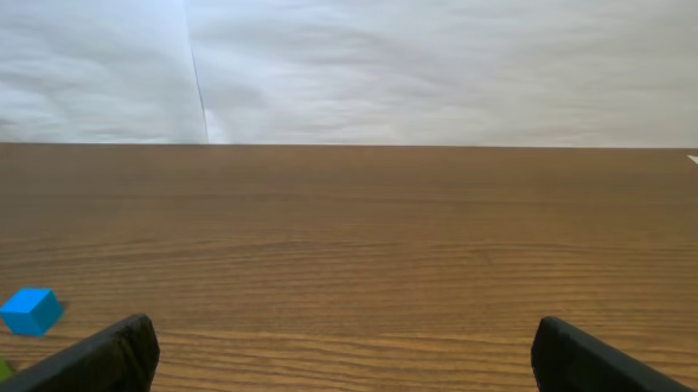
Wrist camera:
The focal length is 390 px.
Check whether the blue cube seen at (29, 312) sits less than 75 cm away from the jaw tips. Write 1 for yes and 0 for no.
1
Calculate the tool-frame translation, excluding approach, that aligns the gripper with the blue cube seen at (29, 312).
24.5 cm to the left / 13.3 cm down
